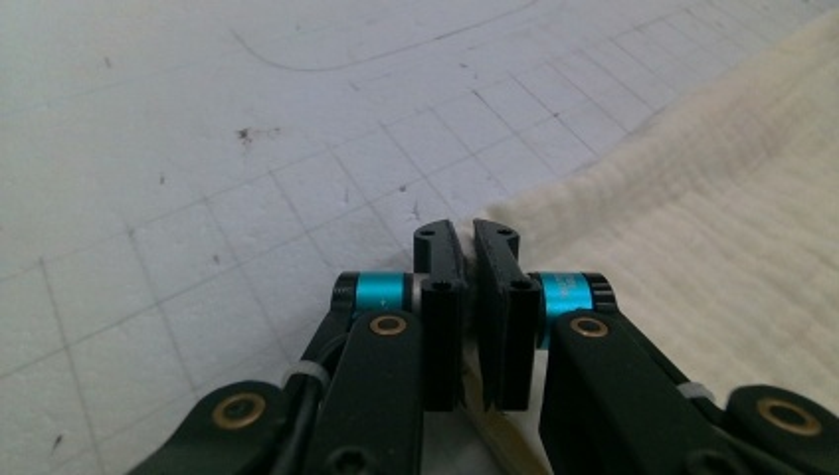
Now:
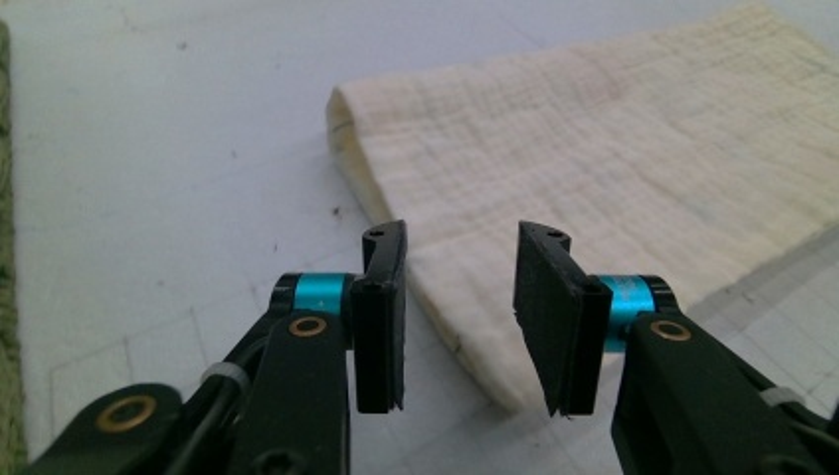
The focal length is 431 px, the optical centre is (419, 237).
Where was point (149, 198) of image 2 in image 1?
out of view
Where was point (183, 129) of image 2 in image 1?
[36, 27]
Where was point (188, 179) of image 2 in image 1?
[43, 91]
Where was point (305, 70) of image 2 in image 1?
out of view
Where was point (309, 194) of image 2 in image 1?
[210, 113]
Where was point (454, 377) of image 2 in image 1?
hidden
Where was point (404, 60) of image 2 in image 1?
out of view
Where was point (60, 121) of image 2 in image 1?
out of view
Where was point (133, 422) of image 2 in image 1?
on the gripper
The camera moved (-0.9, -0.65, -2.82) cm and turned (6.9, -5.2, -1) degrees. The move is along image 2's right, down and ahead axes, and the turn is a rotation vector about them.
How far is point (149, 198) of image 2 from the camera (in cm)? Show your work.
In image 1: out of view, so can't triangulate
Depth by eye ~ 16.8 cm
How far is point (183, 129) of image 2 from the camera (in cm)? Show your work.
In image 1: (36, 27)
Lens distortion: small
Corrected for the turn = (36, 27) rotated by (-6.9, 5.2, 1) degrees = (119, 94)
Shift in x = 119 - 183 = -64 px
Pixels from centre = 119 - 419 = -300 px
Depth = (focal length * move right - pixels from centre * move ahead) / shift = (431 * (-0.9) - (-300) * (-2.82)) / (-64) = (-387.9 - 846) / (-64) = -1233.9 / (-64) = 19.3 cm
